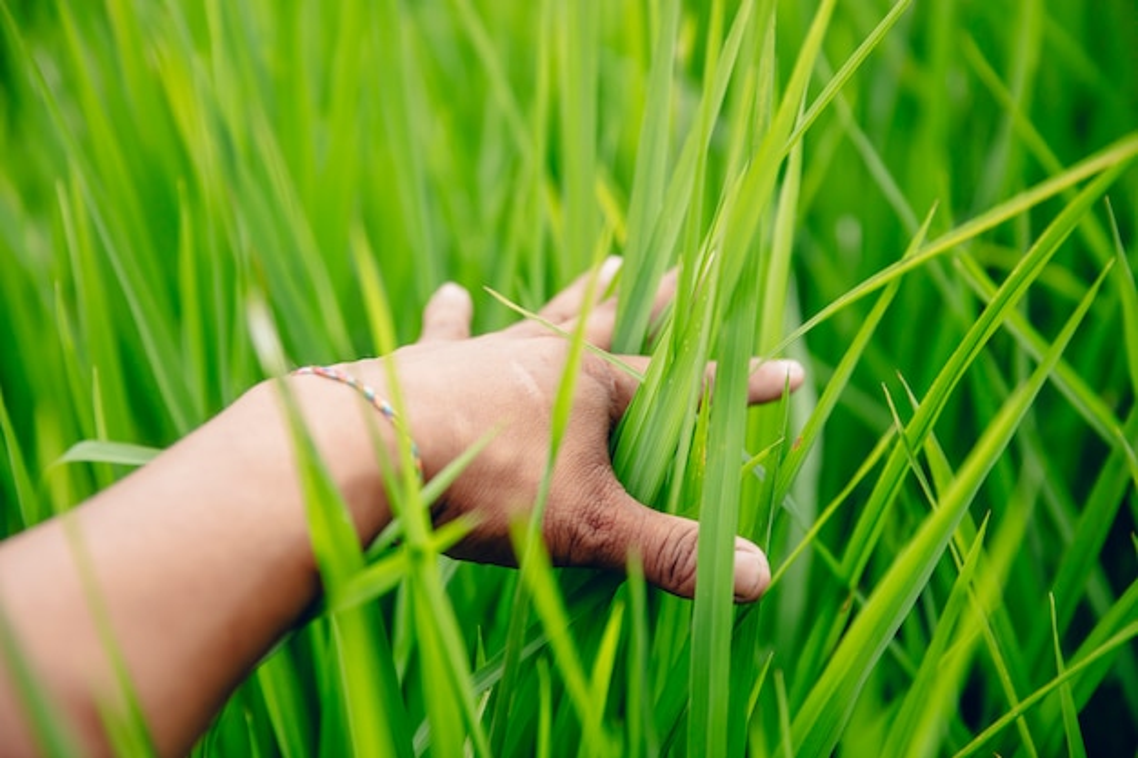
<question>At what distance from the camera does the bracelet @ column 369, row 398 appear?</question>
<answer>48.6 centimetres</answer>
<question>From where this photo was taken, how far away is the spot at column 339, row 413?</question>
<answer>47.4 centimetres</answer>
<question>Tell me: the spot at column 691, row 420 or the spot at column 17, row 386, which is nearer the camera?</question>
<answer>the spot at column 691, row 420</answer>
<question>Could you work out the distance between the bracelet @ column 369, row 398 and the spot at column 17, row 386?</question>
<answer>27.1 centimetres</answer>
<question>In this picture, how far from the camera is the spot at column 151, row 489?</question>
<answer>43.7 centimetres</answer>
